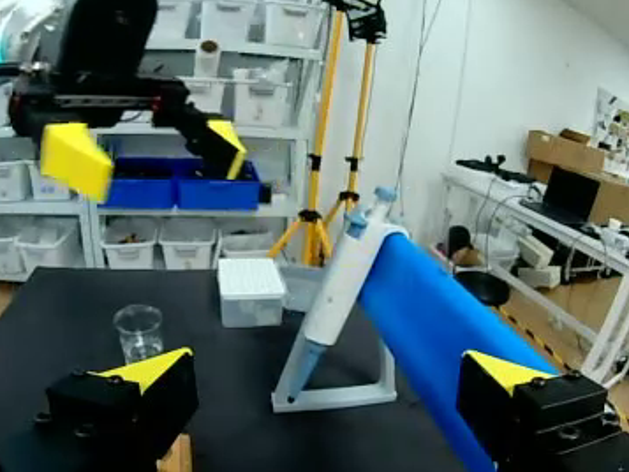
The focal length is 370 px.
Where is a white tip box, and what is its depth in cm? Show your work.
Location: (249, 289)
Endpoints: (219, 291), (286, 291)
Size in pixels = 286 - 219 = 67 px
Real size ≈ 10.8 cm
Depth = focal length * real size / size in pixels = 370 * 10.8 / 67 = 59.6 cm
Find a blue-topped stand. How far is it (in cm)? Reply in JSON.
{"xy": [429, 333], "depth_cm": 21.9}
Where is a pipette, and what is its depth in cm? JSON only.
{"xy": [332, 293], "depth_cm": 30.3}
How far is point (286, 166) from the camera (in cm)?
241.0
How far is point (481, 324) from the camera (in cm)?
18.4
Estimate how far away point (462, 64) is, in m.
2.568
